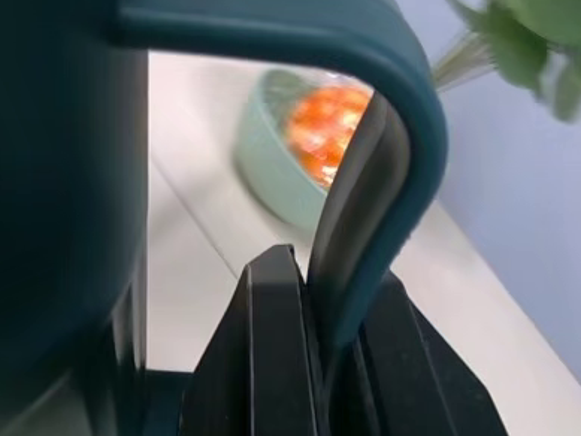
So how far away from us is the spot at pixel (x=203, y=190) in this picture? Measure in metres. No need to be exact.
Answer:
~0.40 metres.
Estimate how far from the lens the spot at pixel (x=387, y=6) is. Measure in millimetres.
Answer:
~62 millimetres.
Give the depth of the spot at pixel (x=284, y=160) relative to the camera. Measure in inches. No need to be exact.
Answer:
~15 inches.
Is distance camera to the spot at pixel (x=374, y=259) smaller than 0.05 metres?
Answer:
No.
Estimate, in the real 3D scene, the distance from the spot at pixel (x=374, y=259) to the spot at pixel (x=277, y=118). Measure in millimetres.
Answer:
~375 millimetres.
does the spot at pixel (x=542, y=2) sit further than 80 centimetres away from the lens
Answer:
No.
